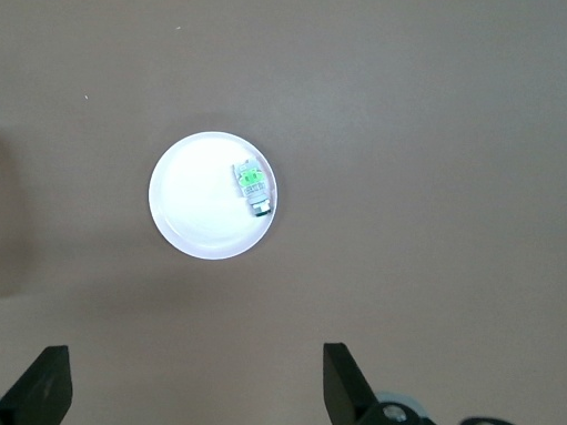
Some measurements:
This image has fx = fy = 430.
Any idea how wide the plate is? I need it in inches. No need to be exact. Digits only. 7
